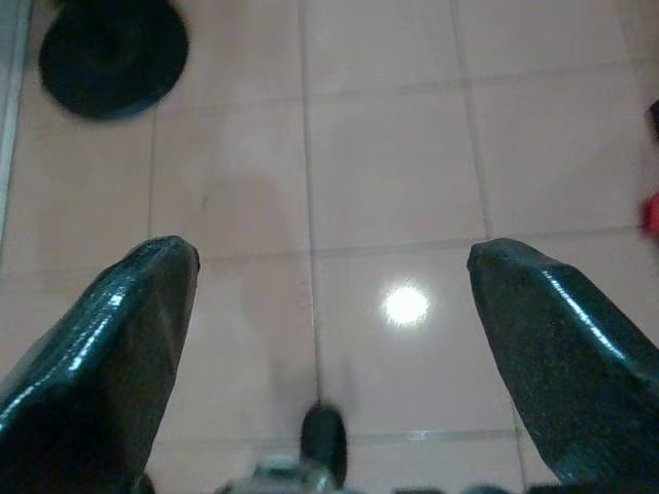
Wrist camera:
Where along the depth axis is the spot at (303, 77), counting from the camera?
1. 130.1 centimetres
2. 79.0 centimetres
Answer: 2. 79.0 centimetres
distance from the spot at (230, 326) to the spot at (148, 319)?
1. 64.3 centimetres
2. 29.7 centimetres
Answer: 1. 64.3 centimetres
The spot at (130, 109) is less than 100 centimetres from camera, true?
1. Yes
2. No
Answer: 1. Yes
